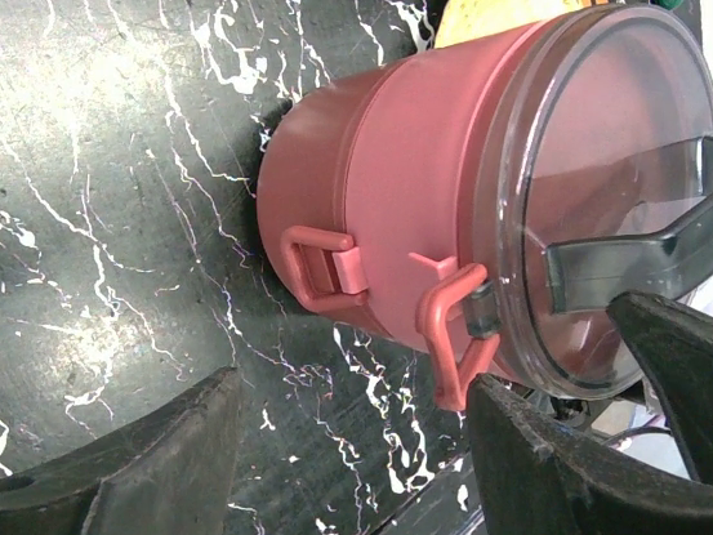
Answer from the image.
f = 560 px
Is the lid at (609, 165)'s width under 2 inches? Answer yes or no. No
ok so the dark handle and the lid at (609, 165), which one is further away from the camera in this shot lid
